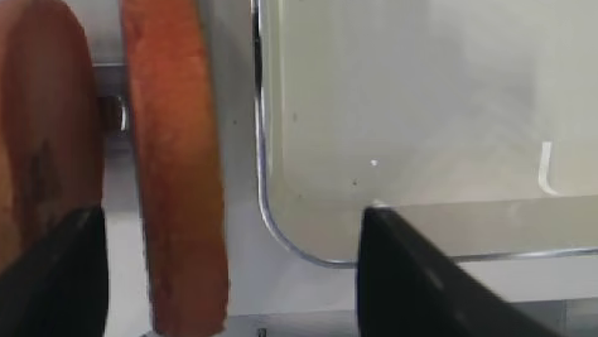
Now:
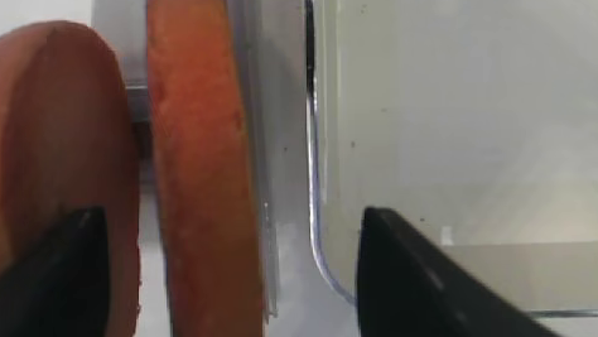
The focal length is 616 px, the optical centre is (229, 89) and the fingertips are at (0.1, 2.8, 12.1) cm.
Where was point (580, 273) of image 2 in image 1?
[490, 225]
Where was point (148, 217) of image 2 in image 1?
[111, 184]
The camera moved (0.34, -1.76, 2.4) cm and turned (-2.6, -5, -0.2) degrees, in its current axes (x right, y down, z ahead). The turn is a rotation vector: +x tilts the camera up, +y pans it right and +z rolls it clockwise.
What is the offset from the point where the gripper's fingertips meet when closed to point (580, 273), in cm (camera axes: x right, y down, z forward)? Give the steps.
Same point in image 1: (490, 225)
Lens distortion: small
Without the rotation = (490, 225) rotated by (2.6, 5, 0.2) degrees = (553, 202)
Parallax in y = 202 - 273 = -71 px
Pixels from centre = 202 - 89 = 113 px
Depth = (focal length × move down - pixels from centre × move ahead) / parallax = (616 × (-1.76) - 113 × 2.4) / (-71) = (-1084.16 - 271.2) / (-71) = -1355.36 / (-71) = 19.1 cm
Right of the camera = (x - centre x) × depth / focal length = (580 - 229) × 19.1 / 616 = 10.9 cm
Down from the camera = (y - centre y) × depth / focal length = (273 - 89) × 19.1 / 616 = 5.7 cm
Offset = (right, down, depth) - fingertips = (10.9, 5.7, 19.1) - (0.1, 2.8, 12.1) = (10.8, 2.9, 7.0) cm
Would closing now pinch that exact spot? no
